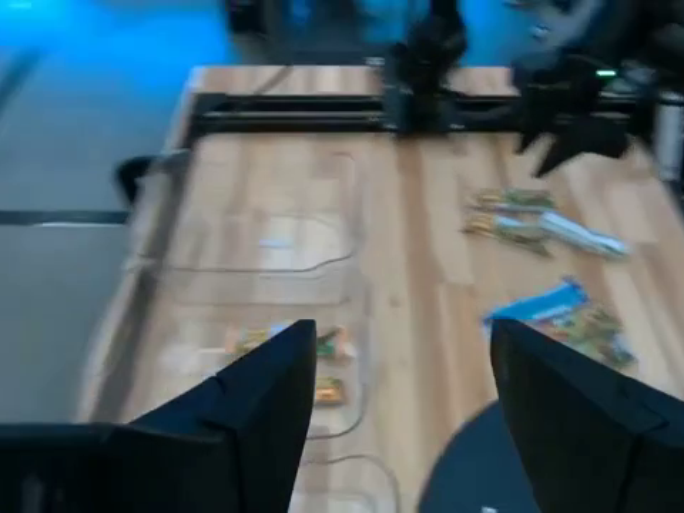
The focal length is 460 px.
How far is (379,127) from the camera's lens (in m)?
0.775

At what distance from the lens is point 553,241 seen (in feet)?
2.047

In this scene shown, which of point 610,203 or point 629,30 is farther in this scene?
point 610,203

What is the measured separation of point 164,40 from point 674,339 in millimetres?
2964

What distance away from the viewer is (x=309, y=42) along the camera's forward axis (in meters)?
2.431

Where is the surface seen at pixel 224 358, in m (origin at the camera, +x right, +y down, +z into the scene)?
(-0.134, 0.117, 0.535)

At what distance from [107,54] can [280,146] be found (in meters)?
2.442

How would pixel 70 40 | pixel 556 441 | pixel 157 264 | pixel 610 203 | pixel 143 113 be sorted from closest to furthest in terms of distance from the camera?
pixel 556 441, pixel 157 264, pixel 610 203, pixel 143 113, pixel 70 40

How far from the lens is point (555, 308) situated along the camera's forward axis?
54.4 cm

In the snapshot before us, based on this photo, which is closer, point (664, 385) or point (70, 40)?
point (664, 385)

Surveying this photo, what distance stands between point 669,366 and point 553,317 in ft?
0.455

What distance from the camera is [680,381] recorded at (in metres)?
0.496

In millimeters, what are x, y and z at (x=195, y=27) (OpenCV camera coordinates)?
(-878, -1379, 2826)

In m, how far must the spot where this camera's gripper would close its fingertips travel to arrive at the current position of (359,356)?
0.433

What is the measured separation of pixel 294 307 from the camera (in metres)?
0.574

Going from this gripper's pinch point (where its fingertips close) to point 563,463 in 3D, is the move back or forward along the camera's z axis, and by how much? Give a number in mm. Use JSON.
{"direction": "back", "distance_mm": 36}

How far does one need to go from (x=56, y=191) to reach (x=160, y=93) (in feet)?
2.479

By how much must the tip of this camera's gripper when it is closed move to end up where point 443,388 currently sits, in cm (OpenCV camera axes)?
(9.8, 12.6, 39.6)

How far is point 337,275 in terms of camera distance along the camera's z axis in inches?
23.63

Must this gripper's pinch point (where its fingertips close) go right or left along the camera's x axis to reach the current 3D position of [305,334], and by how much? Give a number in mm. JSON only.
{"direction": "left", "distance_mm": 23}

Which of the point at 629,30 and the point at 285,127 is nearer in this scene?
the point at 629,30

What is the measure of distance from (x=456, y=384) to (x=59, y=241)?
1.781 meters

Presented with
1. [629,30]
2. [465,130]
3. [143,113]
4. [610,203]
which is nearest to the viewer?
[629,30]

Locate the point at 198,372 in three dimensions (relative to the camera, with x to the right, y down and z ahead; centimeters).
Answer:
(-16.0, 13.1, 52.5)

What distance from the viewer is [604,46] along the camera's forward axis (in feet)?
1.492

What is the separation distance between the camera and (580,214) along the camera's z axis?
65.2 cm

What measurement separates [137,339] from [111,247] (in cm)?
138.3
